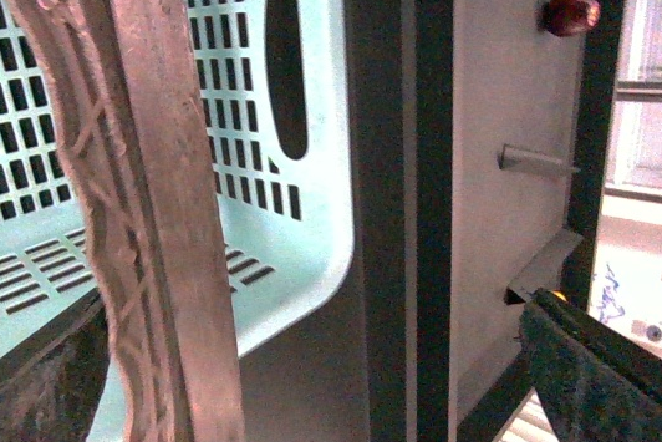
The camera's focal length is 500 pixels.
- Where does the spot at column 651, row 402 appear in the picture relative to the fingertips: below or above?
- In the picture, the spot at column 651, row 402 is below the fingertips.
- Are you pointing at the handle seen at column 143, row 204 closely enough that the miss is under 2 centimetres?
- no
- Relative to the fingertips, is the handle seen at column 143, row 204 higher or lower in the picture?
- In the picture, the handle seen at column 143, row 204 appears higher than the fingertips.
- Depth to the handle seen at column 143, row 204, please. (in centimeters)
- 9.1 centimetres or so.
